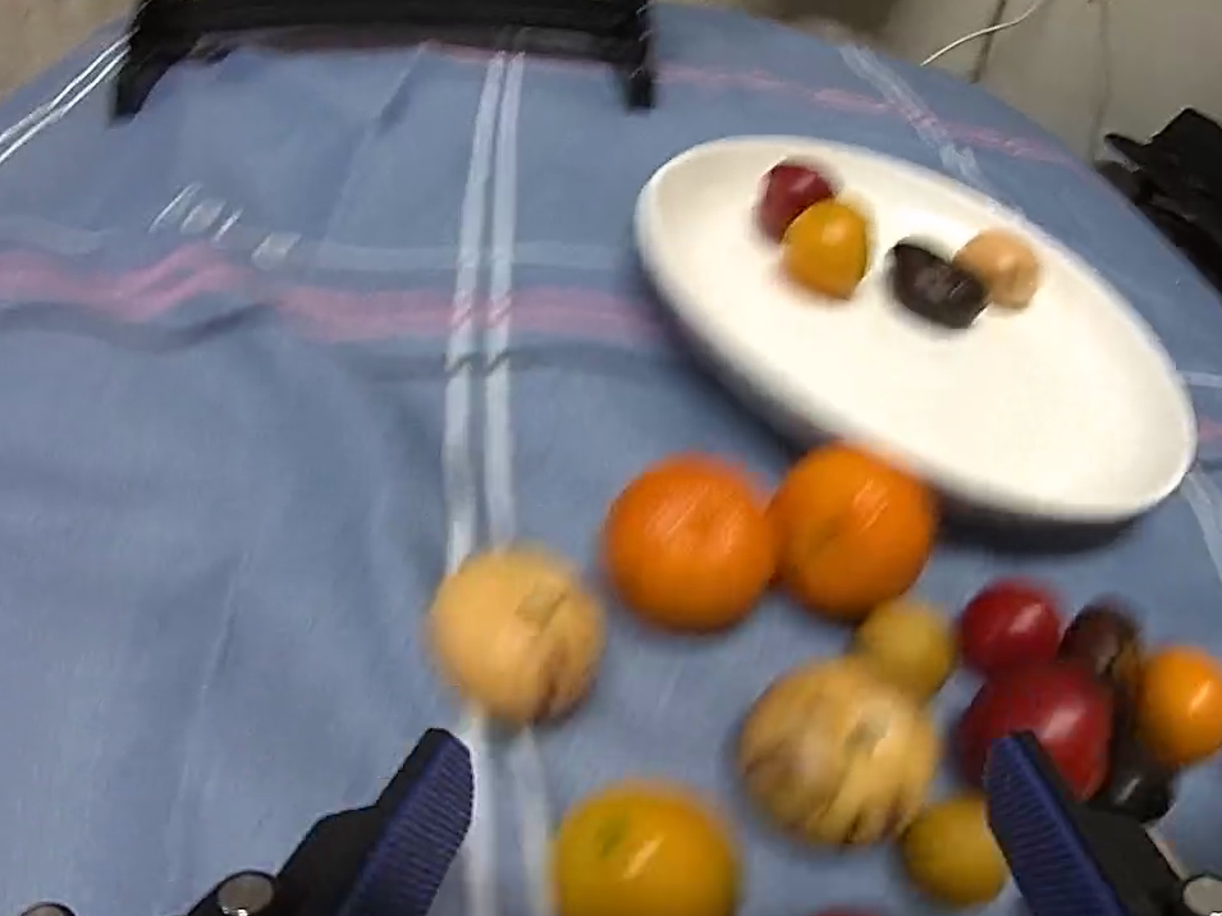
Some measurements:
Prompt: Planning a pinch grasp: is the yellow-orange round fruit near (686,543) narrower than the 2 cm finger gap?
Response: No

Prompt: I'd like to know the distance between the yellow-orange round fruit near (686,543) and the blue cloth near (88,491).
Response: Around 17.8 cm

